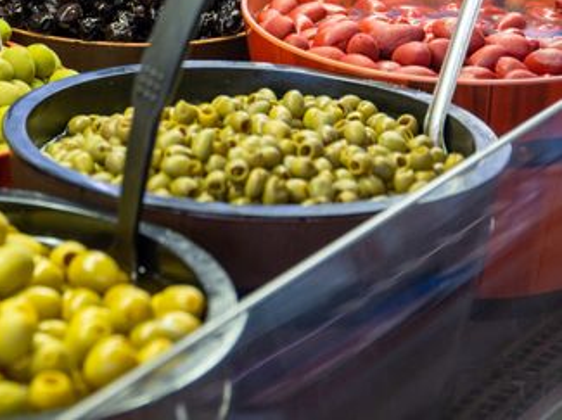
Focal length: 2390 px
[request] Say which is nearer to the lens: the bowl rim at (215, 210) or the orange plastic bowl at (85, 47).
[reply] The bowl rim.
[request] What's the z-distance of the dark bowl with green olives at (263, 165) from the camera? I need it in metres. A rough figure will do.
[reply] Approx. 1.6 m.
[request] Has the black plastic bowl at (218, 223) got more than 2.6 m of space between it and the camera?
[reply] No.
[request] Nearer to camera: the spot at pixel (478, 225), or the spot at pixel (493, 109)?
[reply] The spot at pixel (478, 225).
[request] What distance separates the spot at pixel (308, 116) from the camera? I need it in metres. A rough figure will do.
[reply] Approx. 1.7 m.
